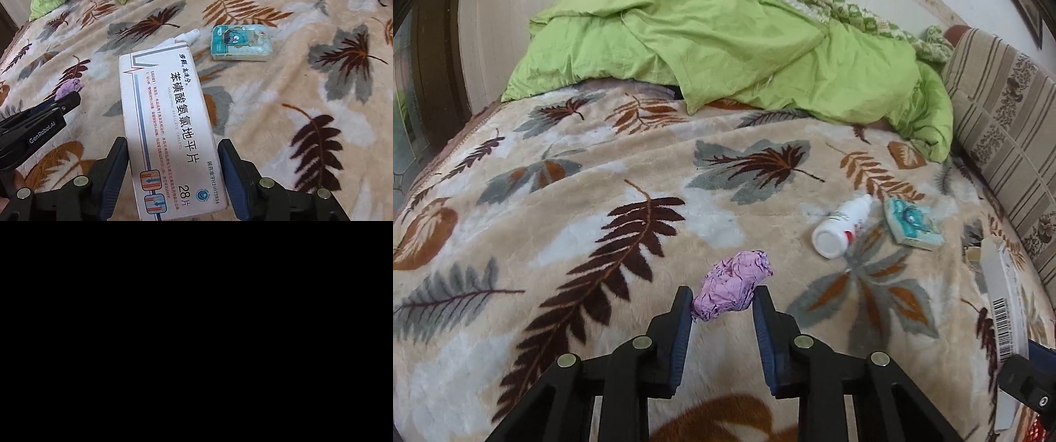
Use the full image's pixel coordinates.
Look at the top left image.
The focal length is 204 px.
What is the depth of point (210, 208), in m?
0.094
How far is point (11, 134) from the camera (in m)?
0.122
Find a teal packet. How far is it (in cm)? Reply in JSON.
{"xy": [241, 43], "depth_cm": 24.3}
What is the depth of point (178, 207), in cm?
9.6
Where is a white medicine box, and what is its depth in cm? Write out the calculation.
Pixel: (169, 131)
Edges: (126, 139), (210, 123)
Apparent size = √((210 - 126)² + (139 - 123)²) = 86 px
True size ≈ 4.9 cm
Distance from the camera = focal length · true size / apparent size = 204 · 4.9 / 86 = 11.6 cm
